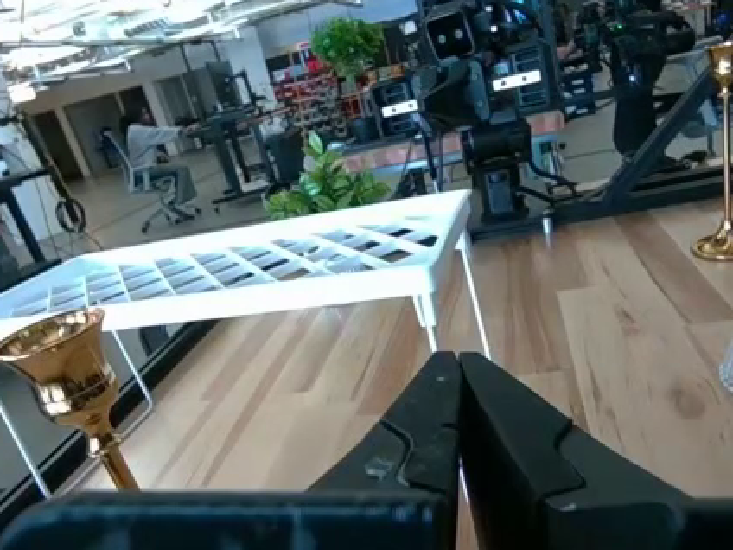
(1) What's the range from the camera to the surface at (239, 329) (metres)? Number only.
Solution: 0.685
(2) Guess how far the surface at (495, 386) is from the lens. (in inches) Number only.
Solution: 3.4
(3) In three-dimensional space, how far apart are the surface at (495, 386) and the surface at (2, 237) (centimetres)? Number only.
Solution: 427.1
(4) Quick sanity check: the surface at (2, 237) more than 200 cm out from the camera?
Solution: yep
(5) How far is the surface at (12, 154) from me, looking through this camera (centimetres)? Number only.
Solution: 397.4
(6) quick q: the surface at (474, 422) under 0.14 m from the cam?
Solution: yep
